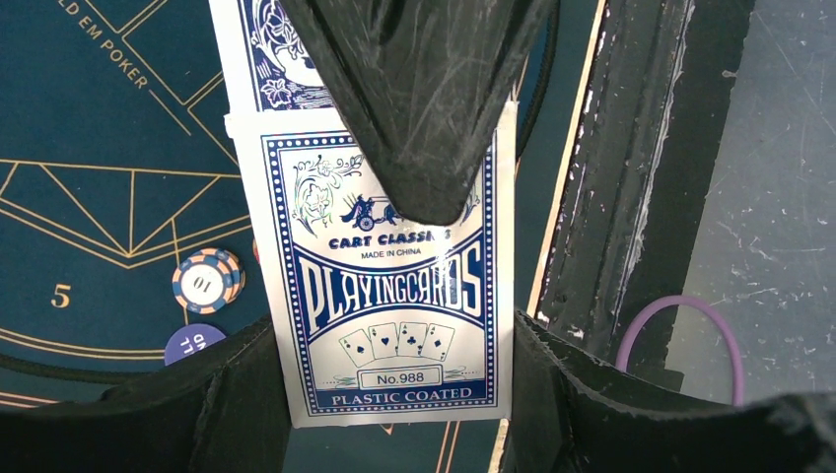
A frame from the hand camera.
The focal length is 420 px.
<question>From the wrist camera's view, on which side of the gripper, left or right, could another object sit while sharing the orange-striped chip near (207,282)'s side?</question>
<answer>Left.</answer>
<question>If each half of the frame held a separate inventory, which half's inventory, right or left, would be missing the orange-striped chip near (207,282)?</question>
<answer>Right.</answer>
